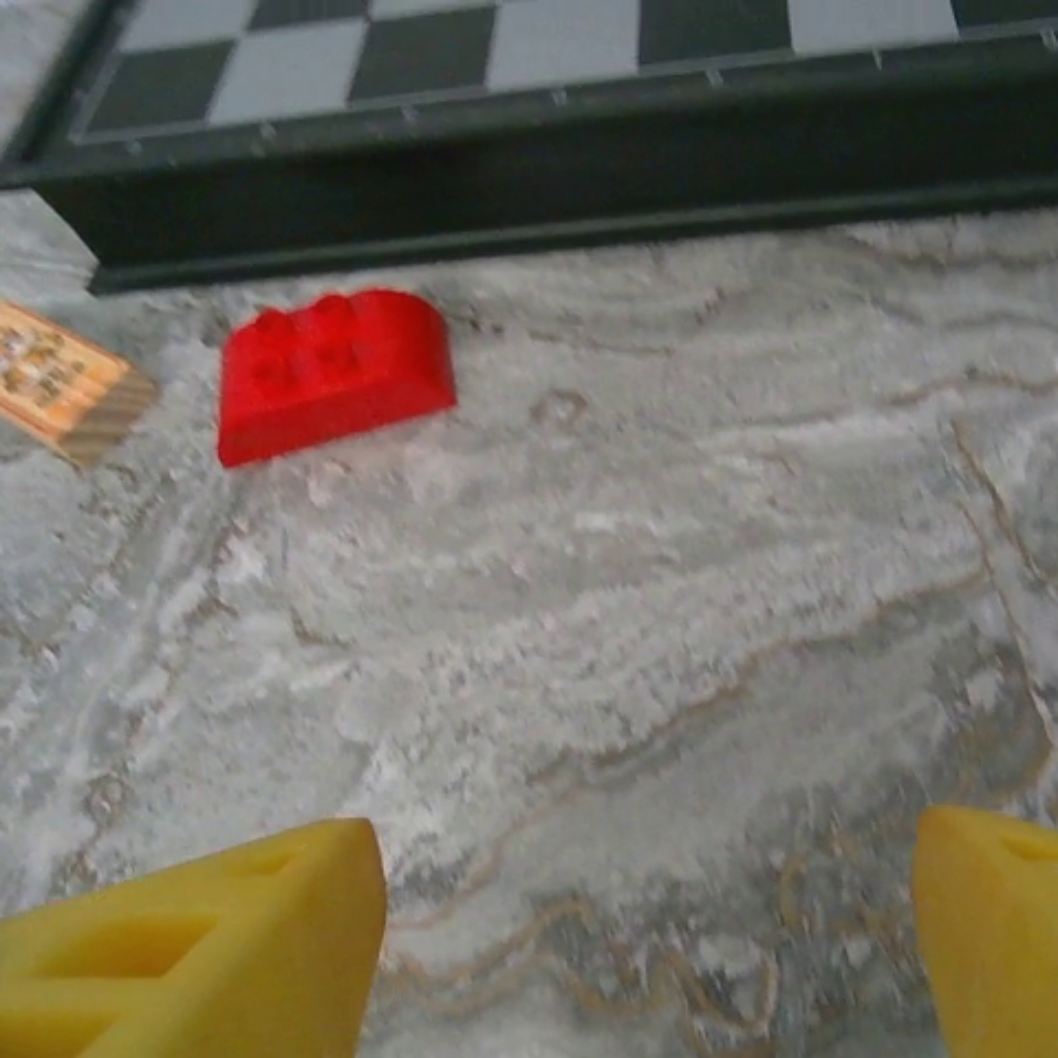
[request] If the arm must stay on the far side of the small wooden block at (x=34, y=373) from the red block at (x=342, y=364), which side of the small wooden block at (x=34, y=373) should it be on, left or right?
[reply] Left
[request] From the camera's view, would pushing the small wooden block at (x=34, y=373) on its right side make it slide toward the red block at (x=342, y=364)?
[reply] No
